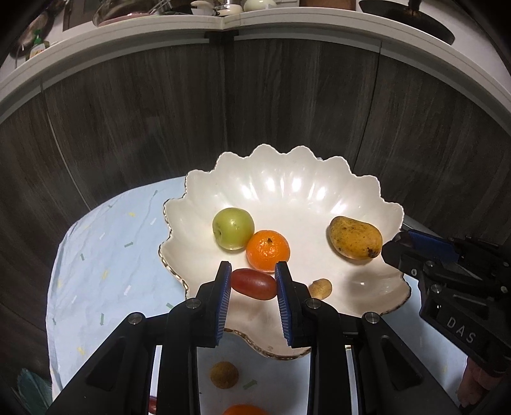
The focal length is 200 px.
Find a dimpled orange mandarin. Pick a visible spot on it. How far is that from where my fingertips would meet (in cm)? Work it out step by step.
Where the fingertips would meet: pixel (252, 267), depth ≈ 13.1 cm
Dimpled orange mandarin: pixel (268, 249), depth ≈ 19.7 cm
Forward = object depth − fingertip depth = 19.7 − 13.1 = 6.6 cm
Right of the fingertips ≈ 1.6 cm
Down from the fingertips ≈ -0.2 cm
Distance = √(forward² + right² + down²) = √(6.6² + 1.6² + (-0.2)²) = 6.8 cm
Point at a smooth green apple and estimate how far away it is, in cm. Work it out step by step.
Position in the image: (233, 228)
Edges: (233, 207), (233, 250)
Apparent size = 250 − 207 = 43 px
Physical size ≈ 4.9 cm
Depth = focal length × physical size / apparent size = 200 × 4.9 / 43 = 22.8 cm
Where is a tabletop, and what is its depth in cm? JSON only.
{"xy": [105, 262], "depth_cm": 21.4}
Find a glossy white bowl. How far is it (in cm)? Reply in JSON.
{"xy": [287, 192], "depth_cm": 29.8}
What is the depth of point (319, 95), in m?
0.334
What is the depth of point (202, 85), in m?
0.408
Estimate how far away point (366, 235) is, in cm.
19.8
